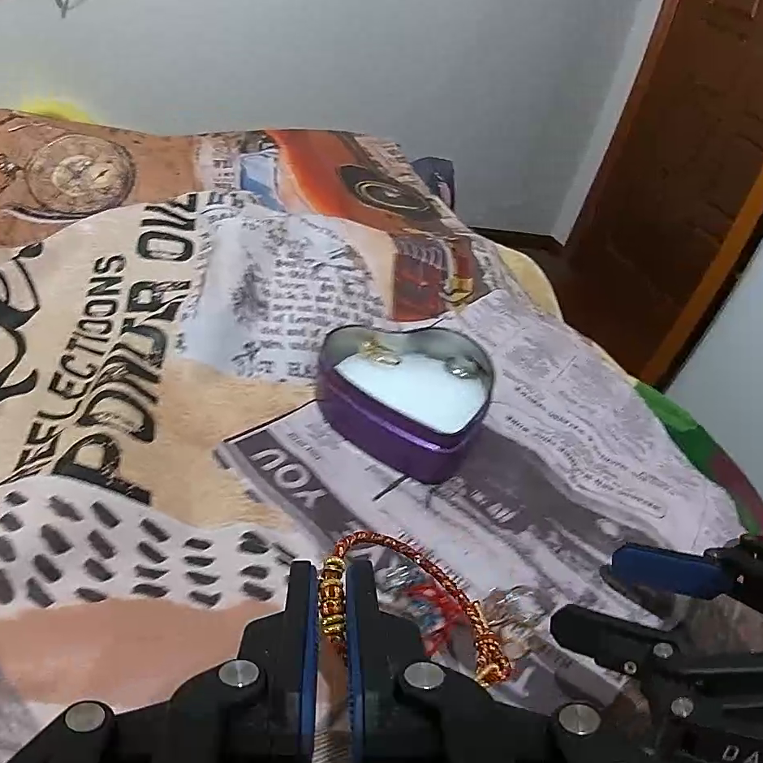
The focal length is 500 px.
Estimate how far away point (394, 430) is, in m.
0.242
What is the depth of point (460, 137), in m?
1.470
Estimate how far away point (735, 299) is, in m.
0.878
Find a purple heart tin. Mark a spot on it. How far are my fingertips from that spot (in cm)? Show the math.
Where the fingertips would meet: at (334, 582), depth ≈ 13.1 cm
Purple heart tin: at (425, 454), depth ≈ 23.9 cm
Ahead = object depth − fingertip depth = 23.9 − 13.1 = 10.8 cm
Right of the fingertips ≈ 4.4 cm
Down from the fingertips ≈ -3.4 cm
Distance = √(ahead² + right² + down²) = √(10.8² + 4.4² + (-3.4)²) = 12.1 cm
